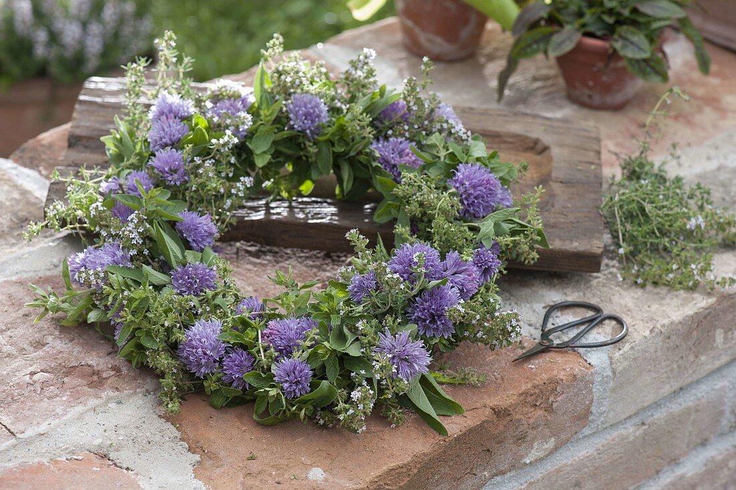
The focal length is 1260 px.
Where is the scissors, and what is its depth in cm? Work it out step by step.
Location: (569, 324)
Endpoints: (515, 359), (621, 317)
Apparent span = √((621 - 515)² + (359 - 317)²) = 114 px
True span ≈ 9.2 cm
Distance from the camera = focal length × true span / apparent span = 1260 × 9.2 / 114 = 101.7 cm
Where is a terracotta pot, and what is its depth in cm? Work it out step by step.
Location: (597, 75)
Endpoints: (567, 53), (631, 99)
Apparent span = √((631 - 567)² + (99 - 53)²) = 79 px
True span ≈ 8.2 cm
Distance from the camera = focal length × true span / apparent span = 1260 × 8.2 / 79 = 130.8 cm
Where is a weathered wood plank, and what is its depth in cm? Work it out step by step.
Location: (330, 219)
Endpoints: (65, 157), (599, 197)
Apparent span = √((599 - 65)² + (197 - 157)²) = 535 px
True span ≈ 46.6 cm
Distance from the camera = focal length × true span / apparent span = 1260 × 46.6 / 535 = 109.7 cm
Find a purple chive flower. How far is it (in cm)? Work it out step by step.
Location: (479, 191)
Endpoints: (453, 170), (501, 209)
Apparent span = √((501 - 453)² + (209 - 170)²) = 62 px
True span ≈ 4.7 cm
Distance from the camera = focal length × true span / apparent span = 1260 × 4.7 / 62 = 95.5 cm
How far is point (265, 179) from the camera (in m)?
1.042
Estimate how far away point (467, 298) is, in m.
0.916
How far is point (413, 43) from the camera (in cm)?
140.7
